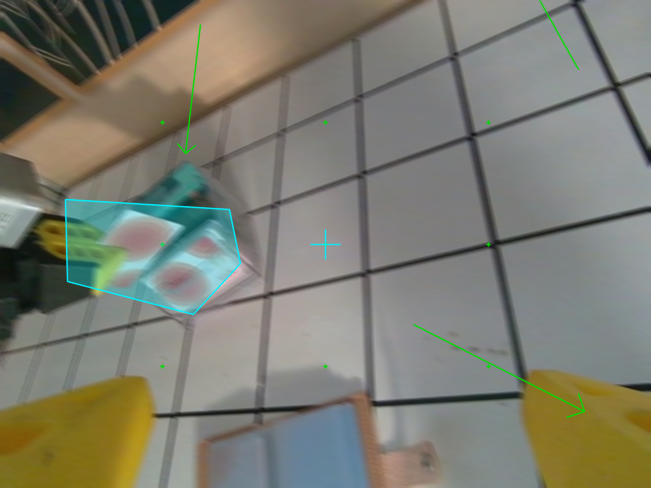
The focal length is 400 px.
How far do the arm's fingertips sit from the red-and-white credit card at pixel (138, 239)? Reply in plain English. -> That's about 27.9 centimetres.
